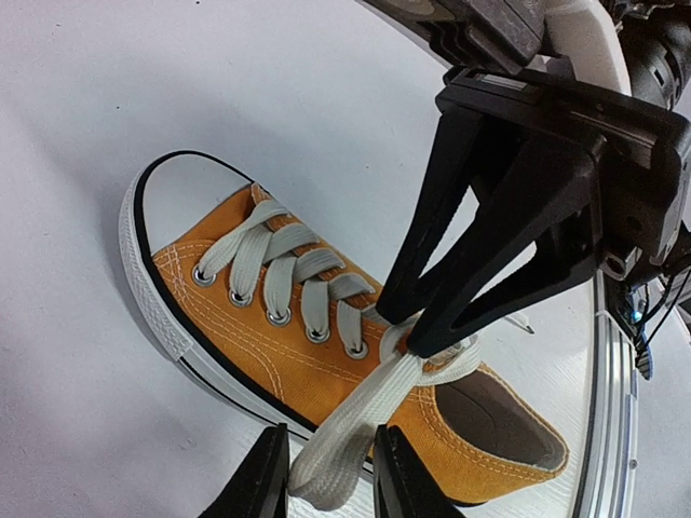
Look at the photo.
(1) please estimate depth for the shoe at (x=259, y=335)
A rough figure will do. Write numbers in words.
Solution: fourteen centimetres
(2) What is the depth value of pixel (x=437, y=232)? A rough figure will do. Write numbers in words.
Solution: twelve centimetres
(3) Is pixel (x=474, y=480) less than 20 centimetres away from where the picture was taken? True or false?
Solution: true
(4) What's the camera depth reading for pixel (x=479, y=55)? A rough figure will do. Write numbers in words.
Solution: eight centimetres
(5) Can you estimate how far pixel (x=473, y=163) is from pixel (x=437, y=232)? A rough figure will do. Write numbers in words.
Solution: three centimetres
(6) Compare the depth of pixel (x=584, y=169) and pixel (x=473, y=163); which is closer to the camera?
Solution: pixel (x=584, y=169)
